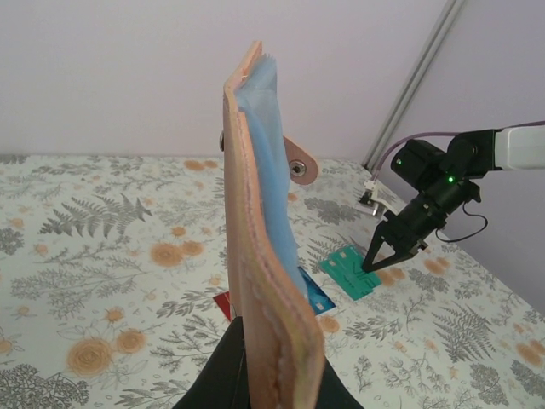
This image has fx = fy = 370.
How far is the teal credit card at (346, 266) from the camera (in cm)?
61.7
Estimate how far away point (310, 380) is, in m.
0.062
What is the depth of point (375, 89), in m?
0.904
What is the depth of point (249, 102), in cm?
9.6
